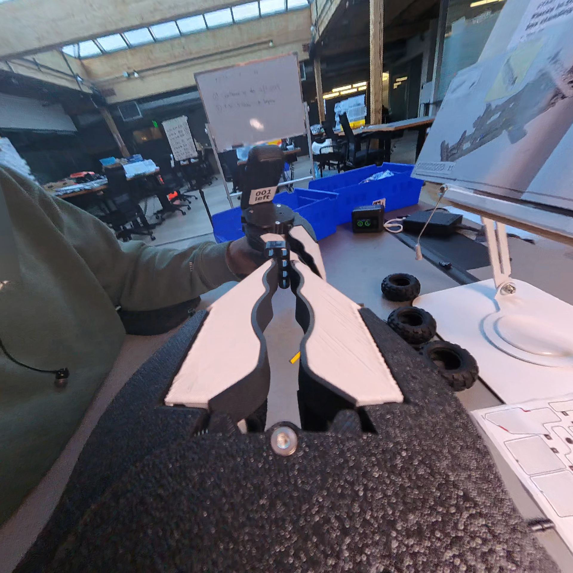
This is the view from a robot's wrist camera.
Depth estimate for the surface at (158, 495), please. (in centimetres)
4.4
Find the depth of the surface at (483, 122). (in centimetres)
24.3
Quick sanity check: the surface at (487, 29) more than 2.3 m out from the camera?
Yes
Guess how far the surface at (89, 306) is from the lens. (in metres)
0.373
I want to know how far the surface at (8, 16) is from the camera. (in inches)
142.9
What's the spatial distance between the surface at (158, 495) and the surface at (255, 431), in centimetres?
23.2
